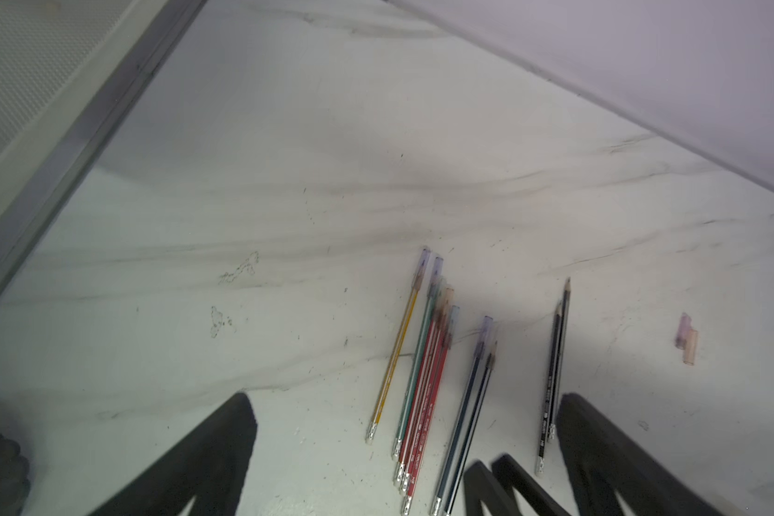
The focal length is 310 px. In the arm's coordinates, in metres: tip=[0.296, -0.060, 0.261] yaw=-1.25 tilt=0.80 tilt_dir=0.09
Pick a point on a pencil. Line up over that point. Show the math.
Pencil: at (425, 252)
Going straight down, the gripper lands at: (356, 359)
Error right in the image ≈ 0.078 m
Error up in the image ≈ 0.113 m
Image right, in the arm's axes = (cos(yaw), sin(yaw)) = (cos(-1.25), sin(-1.25)) = (0.315, -0.949)
Image up, in the arm's axes = (-sin(yaw), cos(yaw)) = (0.949, 0.315)
Move = error right × image right + error up × image up = 0.078 × (0.315, -0.949) + 0.113 × (0.949, 0.315) = (0.132, -0.038) m
Goal = tip + move = (0.296, -0.060) + (0.132, -0.038) = (0.428, -0.098) m
Distance to move = √(0.132² + (-0.038)²) = 0.137 m
Lined up to begin with (within 0.02 m)? 0.137 ≥ 0.02, so no
